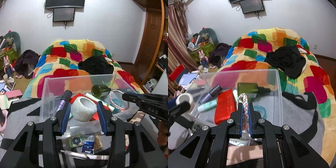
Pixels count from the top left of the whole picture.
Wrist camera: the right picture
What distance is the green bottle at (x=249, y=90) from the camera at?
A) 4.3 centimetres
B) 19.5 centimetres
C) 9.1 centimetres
B
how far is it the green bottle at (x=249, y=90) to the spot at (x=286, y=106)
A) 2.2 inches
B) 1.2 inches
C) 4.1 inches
C
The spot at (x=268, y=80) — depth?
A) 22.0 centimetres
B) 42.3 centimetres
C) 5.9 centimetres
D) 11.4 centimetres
A
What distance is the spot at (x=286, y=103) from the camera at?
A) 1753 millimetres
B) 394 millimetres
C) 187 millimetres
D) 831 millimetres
C
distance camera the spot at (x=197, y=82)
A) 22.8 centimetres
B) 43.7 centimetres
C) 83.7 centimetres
A
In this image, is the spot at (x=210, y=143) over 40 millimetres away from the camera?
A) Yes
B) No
A
